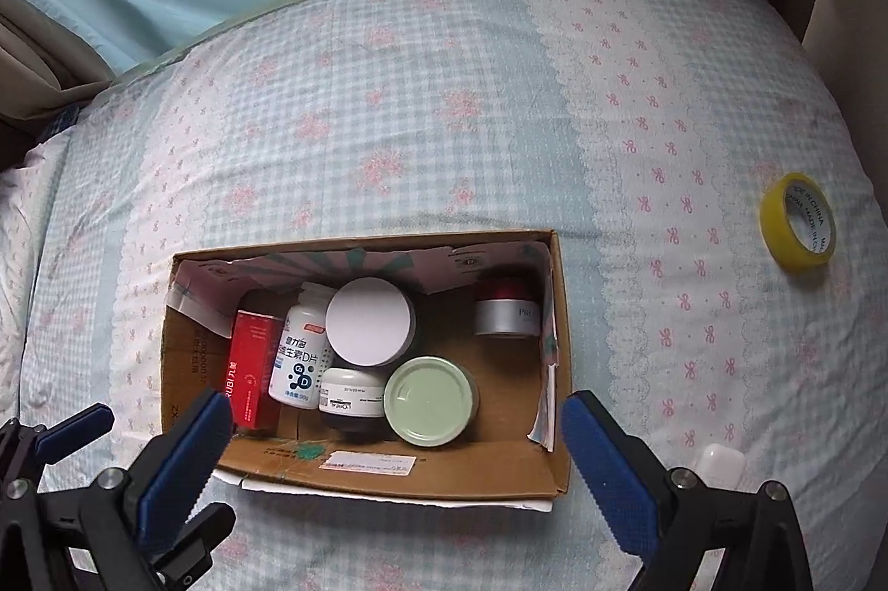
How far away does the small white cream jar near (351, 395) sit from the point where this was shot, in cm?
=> 28.3
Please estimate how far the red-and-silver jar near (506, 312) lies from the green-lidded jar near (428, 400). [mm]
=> 86
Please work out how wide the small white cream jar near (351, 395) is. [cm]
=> 5.0
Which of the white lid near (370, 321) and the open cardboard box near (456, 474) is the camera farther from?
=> white lid
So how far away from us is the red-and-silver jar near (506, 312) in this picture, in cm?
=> 26.9
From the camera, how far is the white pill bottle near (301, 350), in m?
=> 0.308
